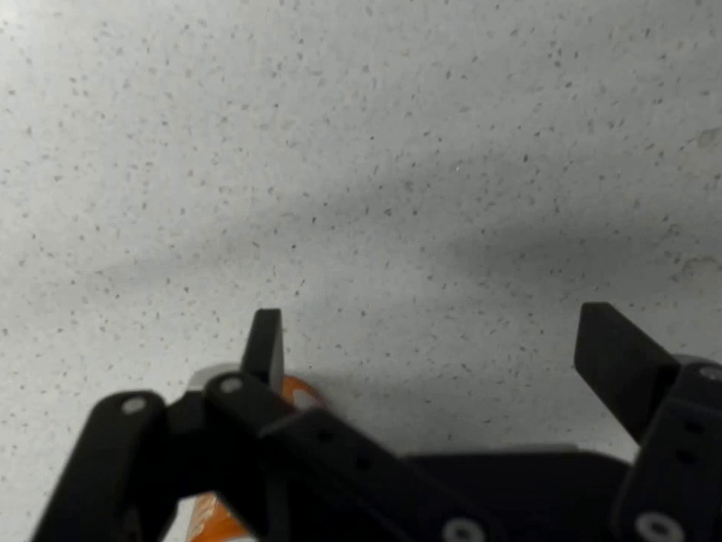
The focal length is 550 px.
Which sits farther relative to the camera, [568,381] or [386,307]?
[568,381]

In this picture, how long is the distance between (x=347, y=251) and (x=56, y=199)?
130 millimetres

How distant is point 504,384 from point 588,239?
0.272 feet

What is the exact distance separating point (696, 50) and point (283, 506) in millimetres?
252

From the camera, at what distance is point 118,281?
0.246 m

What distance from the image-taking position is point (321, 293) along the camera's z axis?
0.849ft

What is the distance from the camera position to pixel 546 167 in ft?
0.821

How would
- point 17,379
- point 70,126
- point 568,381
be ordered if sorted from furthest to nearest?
point 568,381
point 17,379
point 70,126

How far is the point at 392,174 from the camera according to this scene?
24.4cm

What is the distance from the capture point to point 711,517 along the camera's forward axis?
0.242 ft

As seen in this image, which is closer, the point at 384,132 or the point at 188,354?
the point at 384,132

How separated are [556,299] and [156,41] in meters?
0.214

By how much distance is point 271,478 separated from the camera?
9.5cm

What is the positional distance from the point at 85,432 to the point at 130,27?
17.7 cm

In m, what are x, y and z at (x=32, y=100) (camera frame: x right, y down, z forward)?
(-0.135, -0.070, 0.217)

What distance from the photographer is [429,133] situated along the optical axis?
0.787ft

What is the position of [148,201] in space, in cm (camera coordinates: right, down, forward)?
(-9.4, -3.1, 23.6)

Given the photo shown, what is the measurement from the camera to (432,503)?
75 millimetres

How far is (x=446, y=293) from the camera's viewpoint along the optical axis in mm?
266

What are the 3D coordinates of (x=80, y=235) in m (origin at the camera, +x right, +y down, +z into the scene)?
(-0.125, -0.016, 0.237)

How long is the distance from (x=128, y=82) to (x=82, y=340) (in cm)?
12.2

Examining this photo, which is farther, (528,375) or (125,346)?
(528,375)

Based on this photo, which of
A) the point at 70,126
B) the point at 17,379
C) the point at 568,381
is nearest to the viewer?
the point at 70,126
